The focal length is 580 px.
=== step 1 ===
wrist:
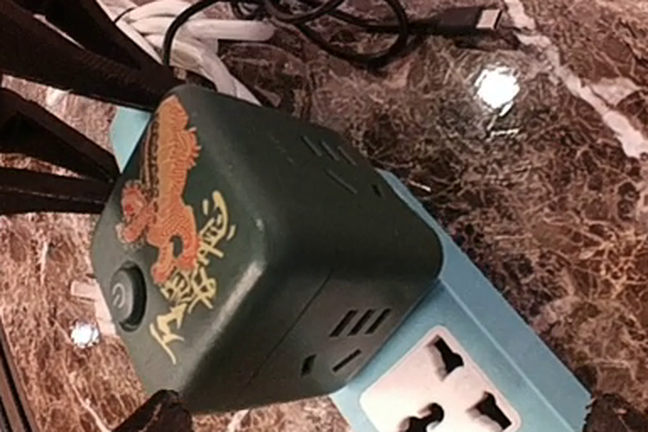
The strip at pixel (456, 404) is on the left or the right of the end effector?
right
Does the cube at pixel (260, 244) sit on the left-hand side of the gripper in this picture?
Yes.
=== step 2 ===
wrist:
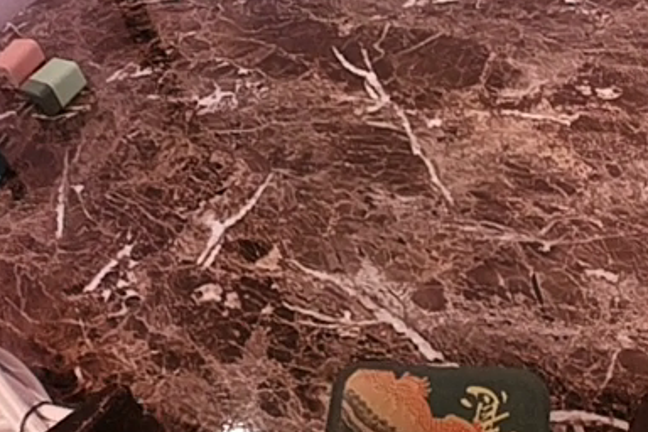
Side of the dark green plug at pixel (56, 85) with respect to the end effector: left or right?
left
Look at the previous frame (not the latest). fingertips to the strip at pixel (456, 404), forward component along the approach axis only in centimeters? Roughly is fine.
3
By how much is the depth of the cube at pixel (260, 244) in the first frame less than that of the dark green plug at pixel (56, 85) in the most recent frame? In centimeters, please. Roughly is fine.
31
